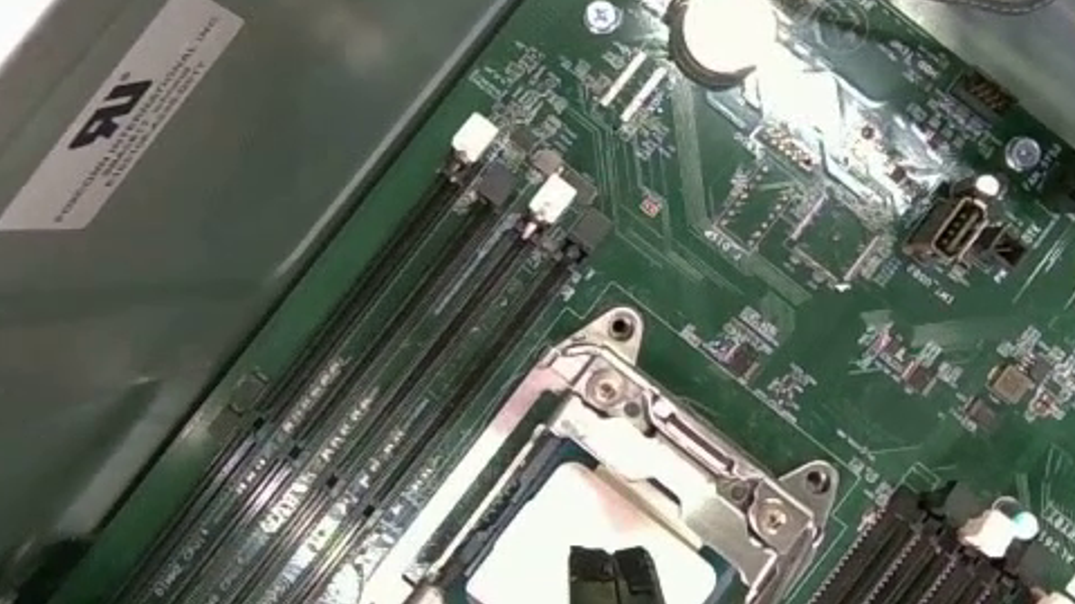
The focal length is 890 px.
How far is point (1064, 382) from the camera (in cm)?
19.9
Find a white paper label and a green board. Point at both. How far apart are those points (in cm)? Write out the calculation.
White paper label: pixel (185, 41), depth ≈ 9.0 cm
Green board: pixel (764, 200), depth ≈ 19.9 cm
Gap in the image plane ≈ 8.5 cm
Depth gap = 19.9 − 9.0 = 10.9 cm
Total distance = √(gap in the image plane² + depth gap²) = √(8.5² + 10.9²) = 13.8 cm
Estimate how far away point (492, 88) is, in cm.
19.9
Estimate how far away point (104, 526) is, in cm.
19.5
